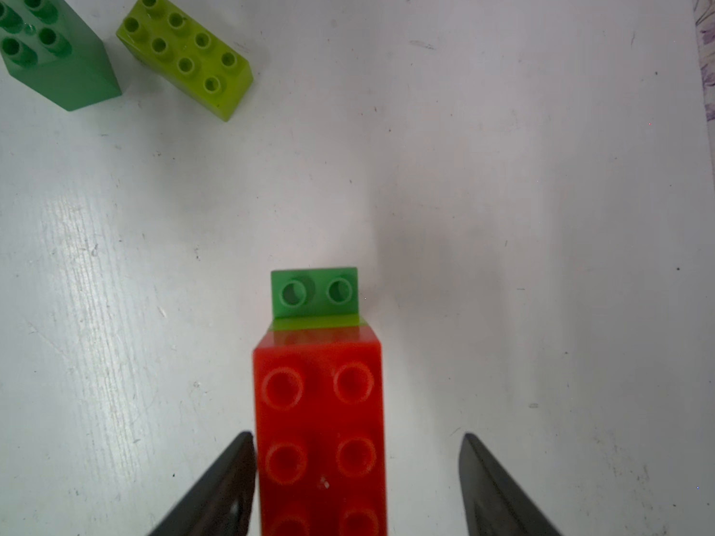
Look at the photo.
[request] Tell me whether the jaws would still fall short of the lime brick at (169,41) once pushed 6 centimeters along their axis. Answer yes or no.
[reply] yes
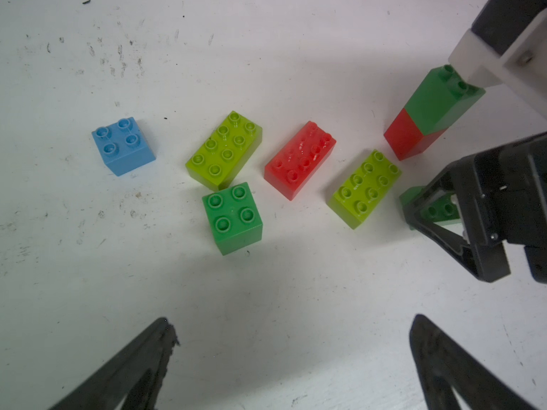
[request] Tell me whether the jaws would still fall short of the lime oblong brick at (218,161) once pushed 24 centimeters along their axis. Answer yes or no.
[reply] no
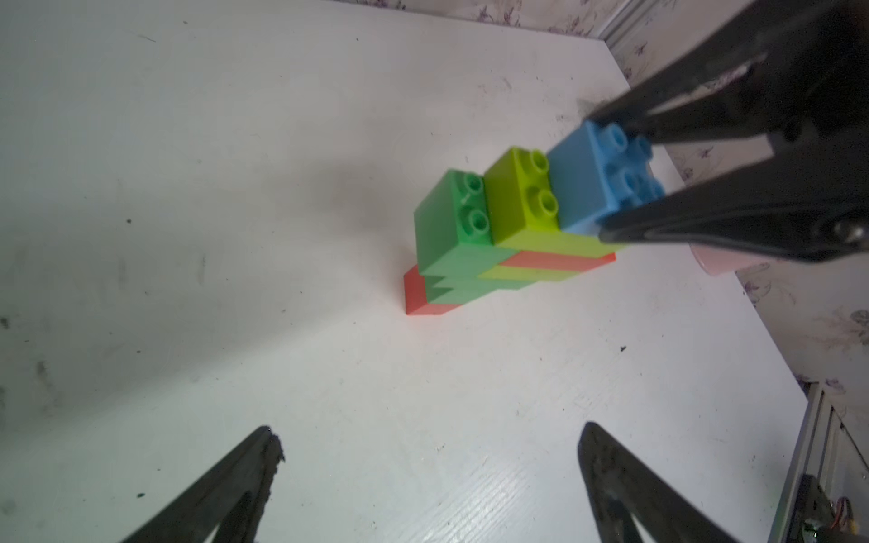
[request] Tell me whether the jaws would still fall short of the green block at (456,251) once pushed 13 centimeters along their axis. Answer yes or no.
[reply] no
